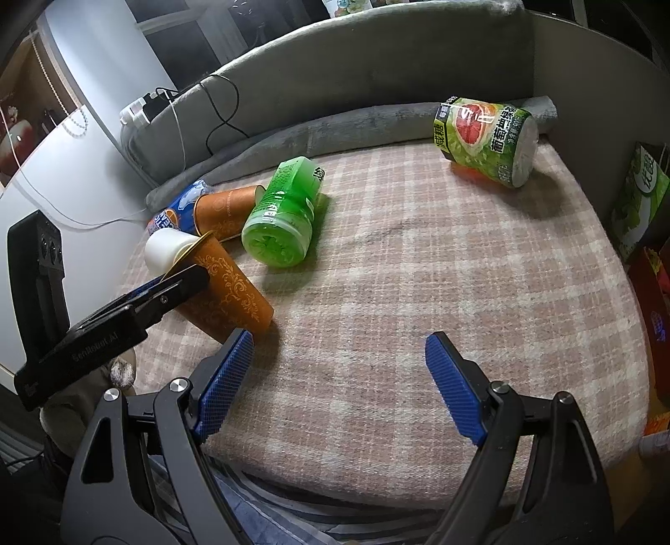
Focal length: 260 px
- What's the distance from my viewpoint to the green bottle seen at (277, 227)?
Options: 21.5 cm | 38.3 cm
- 21.5 cm
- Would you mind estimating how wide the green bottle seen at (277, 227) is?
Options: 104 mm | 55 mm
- 55 mm
